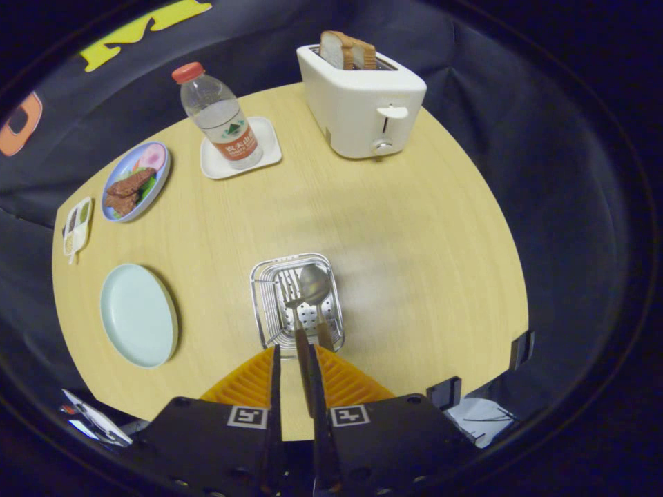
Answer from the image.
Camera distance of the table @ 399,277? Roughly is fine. 29 cm
